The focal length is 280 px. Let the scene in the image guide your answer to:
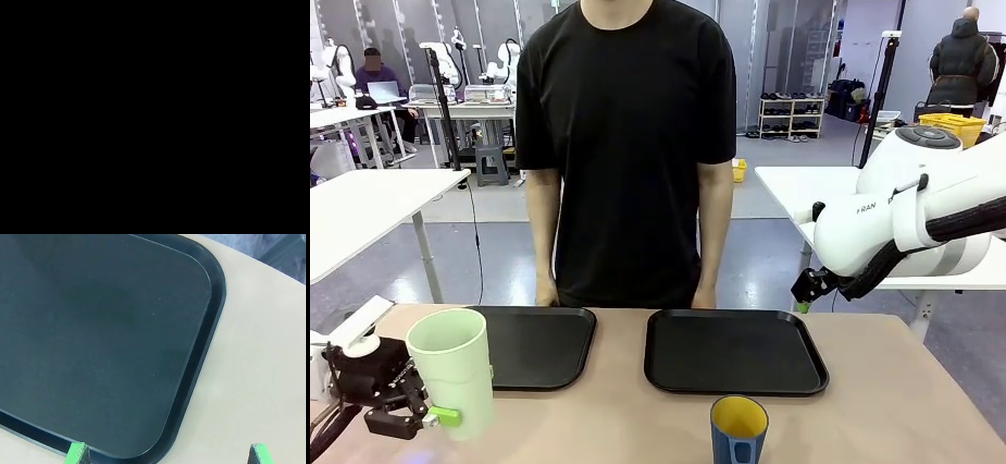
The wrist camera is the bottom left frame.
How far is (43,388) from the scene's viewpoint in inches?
11.66

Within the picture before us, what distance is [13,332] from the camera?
30.0 cm

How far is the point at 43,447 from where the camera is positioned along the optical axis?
28.3 centimetres

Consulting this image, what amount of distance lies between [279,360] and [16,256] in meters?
0.34

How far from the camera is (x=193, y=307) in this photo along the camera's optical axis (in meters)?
0.31

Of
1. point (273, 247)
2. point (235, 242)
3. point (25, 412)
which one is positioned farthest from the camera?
point (235, 242)

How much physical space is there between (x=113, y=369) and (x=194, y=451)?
131 mm

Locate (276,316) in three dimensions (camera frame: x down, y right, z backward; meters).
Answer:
(-0.043, 0.150, -0.321)

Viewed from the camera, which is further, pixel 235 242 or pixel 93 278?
pixel 235 242

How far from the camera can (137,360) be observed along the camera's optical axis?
0.996 feet

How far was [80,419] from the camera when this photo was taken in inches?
11.62

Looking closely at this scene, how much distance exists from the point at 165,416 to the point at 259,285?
194 mm

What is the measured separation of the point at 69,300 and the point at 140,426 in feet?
0.53

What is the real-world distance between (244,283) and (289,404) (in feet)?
0.52

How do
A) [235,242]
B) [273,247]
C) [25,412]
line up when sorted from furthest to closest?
[235,242], [273,247], [25,412]

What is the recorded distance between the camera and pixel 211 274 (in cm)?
31.4

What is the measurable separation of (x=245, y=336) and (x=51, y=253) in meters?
0.25

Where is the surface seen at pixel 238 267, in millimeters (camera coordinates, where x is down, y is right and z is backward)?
(-101, 102, -324)

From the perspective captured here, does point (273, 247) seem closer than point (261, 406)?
No

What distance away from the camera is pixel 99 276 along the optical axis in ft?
1.02

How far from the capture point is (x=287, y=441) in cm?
30.8

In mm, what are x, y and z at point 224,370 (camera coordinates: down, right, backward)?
(24, 81, -312)

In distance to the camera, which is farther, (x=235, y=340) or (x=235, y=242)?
(x=235, y=242)
